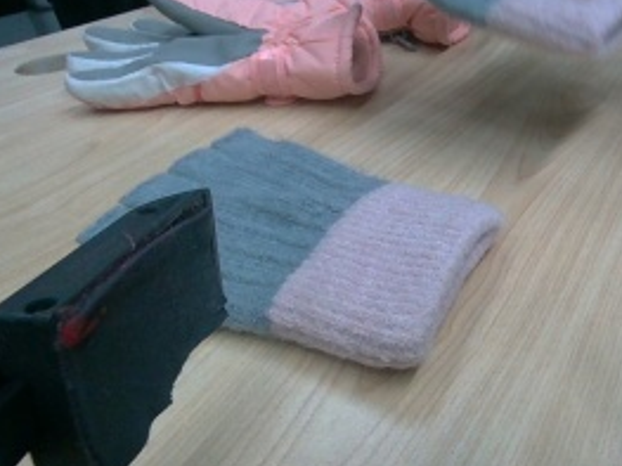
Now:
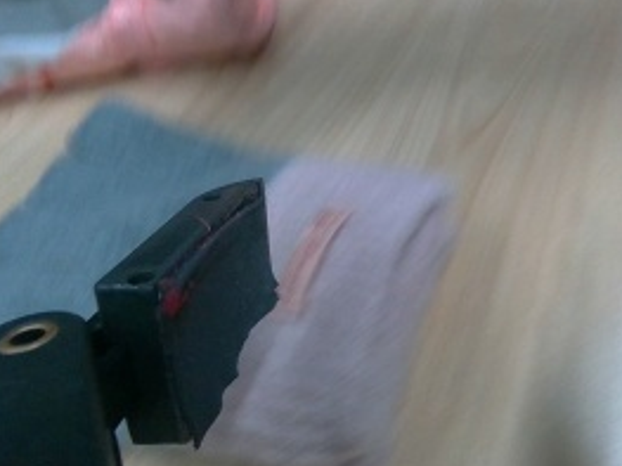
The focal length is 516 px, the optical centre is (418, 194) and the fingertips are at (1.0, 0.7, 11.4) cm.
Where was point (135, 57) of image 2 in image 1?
[267, 91]
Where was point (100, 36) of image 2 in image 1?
[246, 70]
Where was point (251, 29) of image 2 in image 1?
[359, 83]
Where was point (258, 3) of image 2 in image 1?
[368, 64]
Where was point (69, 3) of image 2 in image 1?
[229, 49]
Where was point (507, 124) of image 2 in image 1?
[556, 171]
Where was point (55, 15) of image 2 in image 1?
[217, 55]
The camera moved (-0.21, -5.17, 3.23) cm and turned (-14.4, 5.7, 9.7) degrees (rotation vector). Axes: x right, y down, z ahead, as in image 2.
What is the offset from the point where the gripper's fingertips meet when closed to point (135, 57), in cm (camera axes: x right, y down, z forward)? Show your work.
Match in image 1: (267, 91)
Lens distortion: small
With the camera's turn undone = (267, 91) rotated by (14.4, -5.7, -9.7) degrees = (165, -24)
Parallax in y = -24 - 57 = -81 px
Pixels from centre = -24 - 194 = -218 px
Depth = (focal length * move down - pixels from centre * move ahead) / parallax = (516 * (-5.17) - (-218) * 3.23) / (-81) = (-2667.72 - (-704.14)) / (-81) = -1963.58 / (-81) = 24.2 cm
Right of the camera ≈ -13.4 cm
Down from the camera ≈ -6.5 cm
Offset = (right, down, depth) - fingertips = (-13.4, -6.5, 24.2) - (1.0, 0.7, 11.4) = (-14.4, -7.2, 12.8) cm
Between the fingers? no
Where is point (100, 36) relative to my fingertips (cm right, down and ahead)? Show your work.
Match in image 1: (246, 70)
Lens distortion: small
With the camera's turn undone = (246, 70) rotated by (14.4, -5.7, -9.7) degrees = (134, -46)
Parallax in y = -46 - 36 = -82 px
Pixels from centre = -46 - 194 = -240 px
Depth = (focal length * move down - pixels from centre * move ahead) / parallax = (516 * (-5.17) - (-240) * 3.23) / (-82) = (-2667.72 - (-775.2)) / (-82) = -1892.52 / (-82) = 23.1 cm
Right of the camera ≈ -14.4 cm
Down from the camera ≈ -7.2 cm
Offset = (right, down, depth) - fingertips = (-14.4, -7.2, 23.1) - (1.0, 0.7, 11.4) = (-15.4, -7.9, 11.7) cm
Between the fingers? no
